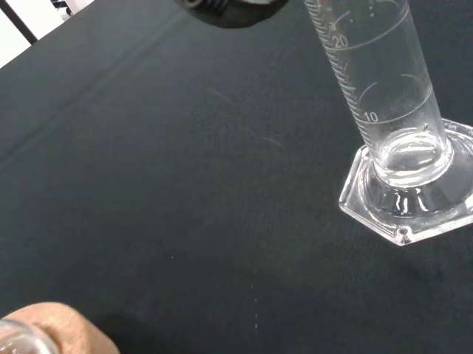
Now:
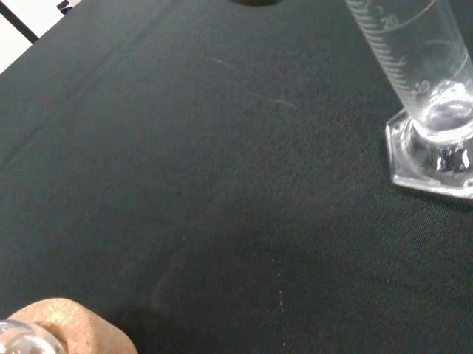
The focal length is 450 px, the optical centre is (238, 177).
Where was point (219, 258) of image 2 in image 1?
[204, 279]
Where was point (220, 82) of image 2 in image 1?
[217, 114]
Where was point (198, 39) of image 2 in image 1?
[199, 68]
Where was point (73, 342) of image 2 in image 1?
[68, 345]
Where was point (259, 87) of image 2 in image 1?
[252, 123]
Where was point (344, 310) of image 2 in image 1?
[310, 336]
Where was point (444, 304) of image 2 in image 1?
[394, 338]
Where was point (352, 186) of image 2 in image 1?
[327, 227]
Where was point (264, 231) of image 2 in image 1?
[246, 258]
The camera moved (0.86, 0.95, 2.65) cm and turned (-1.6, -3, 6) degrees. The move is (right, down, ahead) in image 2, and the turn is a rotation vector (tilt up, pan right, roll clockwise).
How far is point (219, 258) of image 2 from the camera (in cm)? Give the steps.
Match in image 1: (204, 279)
Lens distortion: small
With the camera's turn undone = (204, 279) rotated by (1.6, 3, -6) degrees = (238, 267)
Parallax in x = 238 − 219 = 19 px
Pixels from centre = 238 − 238 = 0 px
Depth = (focal length × move right − pixels from centre × move ahead) ÷ parallax = (450 × 0.86 − 0 × 2.65) ÷ 19 = (387 − 0) ÷ 19 = 387 ÷ 19 = 20.4 cm
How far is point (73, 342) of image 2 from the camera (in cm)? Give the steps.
Match in image 1: (68, 345)
Lens distortion: small
With the camera's turn undone = (68, 345) rotated by (1.6, 3, -6) degrees = (113, 343)
Parallax in x = 113 − 73 = 40 px
Pixels from centre = 113 − 238 = -125 px
Depth = (focal length × move right − pixels from centre × move ahead) ÷ parallax = (450 × 0.86 − (-125) × 2.65) ÷ 40 = (387 − (-331.25)) ÷ 40 = 718.25 ÷ 40 = 18.0 cm
